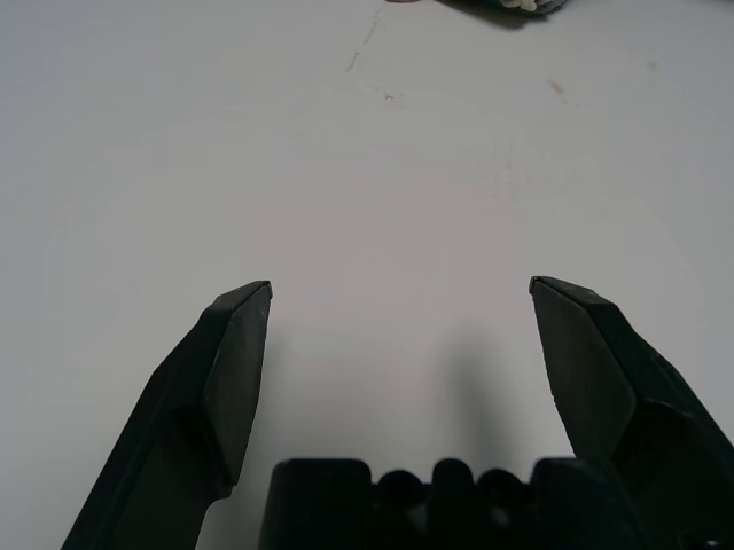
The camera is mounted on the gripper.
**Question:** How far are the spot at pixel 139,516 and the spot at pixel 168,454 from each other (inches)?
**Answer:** 0.4

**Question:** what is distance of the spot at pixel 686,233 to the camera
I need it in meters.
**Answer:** 0.222

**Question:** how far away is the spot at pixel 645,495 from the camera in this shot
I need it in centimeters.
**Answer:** 7.8

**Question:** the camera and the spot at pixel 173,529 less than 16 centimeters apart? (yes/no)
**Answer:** yes

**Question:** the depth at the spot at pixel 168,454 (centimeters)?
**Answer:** 7.6

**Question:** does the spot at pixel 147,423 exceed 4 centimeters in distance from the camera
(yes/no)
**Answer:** yes

